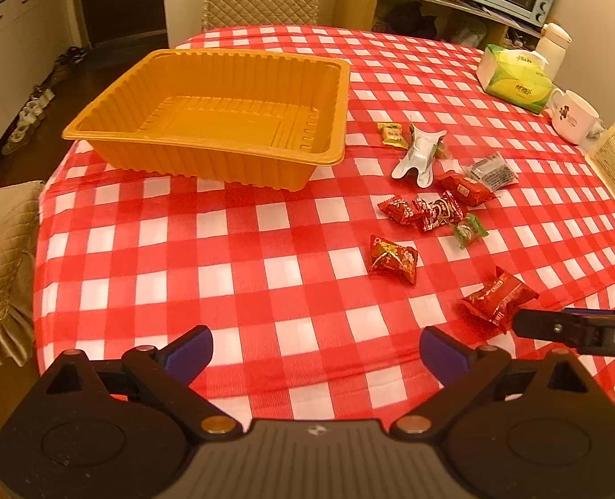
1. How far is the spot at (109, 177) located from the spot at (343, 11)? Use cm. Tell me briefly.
The distance is about 124.0 cm.
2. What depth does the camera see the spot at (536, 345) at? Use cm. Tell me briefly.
24.2 cm from the camera.
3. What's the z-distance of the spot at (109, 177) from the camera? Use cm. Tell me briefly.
Looks like 30.3 cm.
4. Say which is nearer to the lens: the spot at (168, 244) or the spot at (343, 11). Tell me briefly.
The spot at (168, 244) is in front.
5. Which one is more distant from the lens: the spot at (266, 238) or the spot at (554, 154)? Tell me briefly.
The spot at (554, 154), I'd say.
